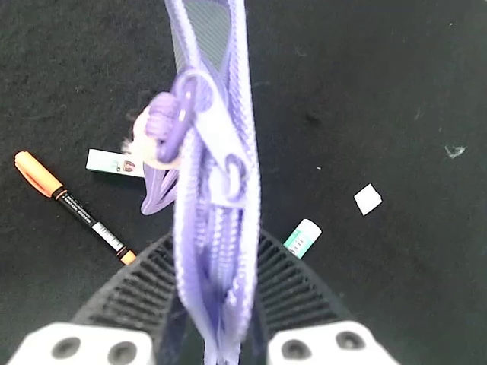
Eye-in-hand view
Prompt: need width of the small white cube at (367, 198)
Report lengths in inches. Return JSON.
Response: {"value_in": 0.9}

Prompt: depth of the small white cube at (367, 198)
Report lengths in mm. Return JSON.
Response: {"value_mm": 343}

